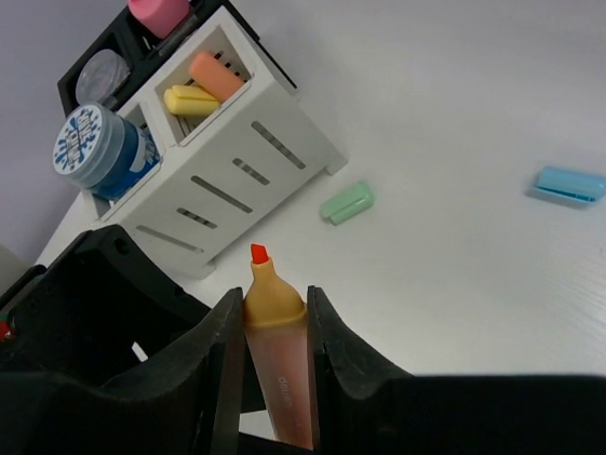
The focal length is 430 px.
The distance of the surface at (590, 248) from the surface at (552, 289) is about 3.6 centimeters.
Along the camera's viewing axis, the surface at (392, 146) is 37.8 centimeters out.
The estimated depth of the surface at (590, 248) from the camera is 28.3 centimeters.
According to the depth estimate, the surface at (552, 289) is 28.6 centimeters from the camera.
